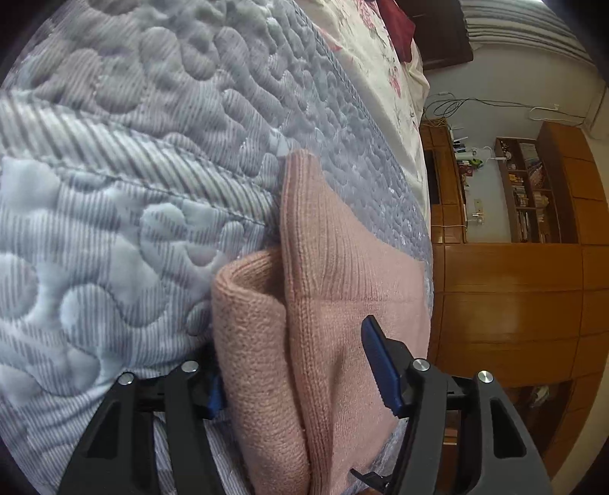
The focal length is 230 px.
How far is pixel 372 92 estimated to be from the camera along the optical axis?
0.235 m

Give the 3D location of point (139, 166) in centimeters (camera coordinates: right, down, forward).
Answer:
(-4.8, -2.7, 5.1)

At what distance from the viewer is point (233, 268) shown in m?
0.084

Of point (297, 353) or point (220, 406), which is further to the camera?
point (297, 353)

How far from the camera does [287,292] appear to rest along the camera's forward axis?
97 millimetres

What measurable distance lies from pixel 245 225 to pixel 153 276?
4.6cm

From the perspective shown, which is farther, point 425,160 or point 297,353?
point 425,160

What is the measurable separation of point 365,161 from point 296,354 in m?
0.224

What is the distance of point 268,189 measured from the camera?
0.354ft

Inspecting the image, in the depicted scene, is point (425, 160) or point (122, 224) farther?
point (425, 160)

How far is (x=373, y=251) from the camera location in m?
0.206

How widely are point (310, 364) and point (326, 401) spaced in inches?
0.83

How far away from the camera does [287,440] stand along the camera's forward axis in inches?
2.89

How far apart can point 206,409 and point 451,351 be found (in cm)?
186.1

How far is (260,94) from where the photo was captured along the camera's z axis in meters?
0.096

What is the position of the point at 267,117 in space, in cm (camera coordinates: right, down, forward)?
(-1.9, -7.3, 10.4)

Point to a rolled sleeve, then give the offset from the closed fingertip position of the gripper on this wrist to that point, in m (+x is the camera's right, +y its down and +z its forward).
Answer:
[255,343], offset (-0.016, -0.006, -0.056)

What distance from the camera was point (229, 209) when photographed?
0.284 ft
